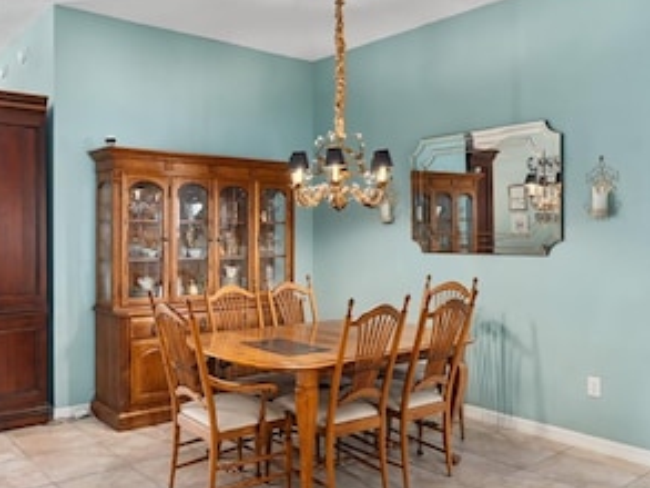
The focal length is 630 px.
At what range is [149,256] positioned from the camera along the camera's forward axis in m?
4.51

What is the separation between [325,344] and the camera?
347 centimetres

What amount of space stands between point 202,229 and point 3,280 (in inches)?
58.9

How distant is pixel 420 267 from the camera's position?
5061mm

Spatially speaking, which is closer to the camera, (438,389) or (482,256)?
(438,389)

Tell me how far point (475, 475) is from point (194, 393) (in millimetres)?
1635

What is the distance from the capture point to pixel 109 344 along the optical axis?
4268mm

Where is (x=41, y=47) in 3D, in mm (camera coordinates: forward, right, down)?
(4395, -2122, -1463)

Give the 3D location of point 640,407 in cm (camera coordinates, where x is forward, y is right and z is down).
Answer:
(397, 180, 95)

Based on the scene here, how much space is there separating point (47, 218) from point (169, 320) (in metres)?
1.82

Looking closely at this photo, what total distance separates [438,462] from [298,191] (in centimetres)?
178

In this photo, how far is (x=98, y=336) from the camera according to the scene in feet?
14.5

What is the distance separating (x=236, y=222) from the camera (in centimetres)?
498

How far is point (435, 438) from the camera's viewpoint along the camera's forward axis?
4277 millimetres

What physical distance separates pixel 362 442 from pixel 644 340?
5.77 feet

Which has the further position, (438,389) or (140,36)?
(140,36)

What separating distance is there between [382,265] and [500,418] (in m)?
1.46

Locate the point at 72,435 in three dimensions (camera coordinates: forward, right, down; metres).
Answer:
(4.01, -1.70, 1.29)

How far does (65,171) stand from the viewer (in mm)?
4305

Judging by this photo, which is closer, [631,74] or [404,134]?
[631,74]

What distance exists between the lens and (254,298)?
4.34 m
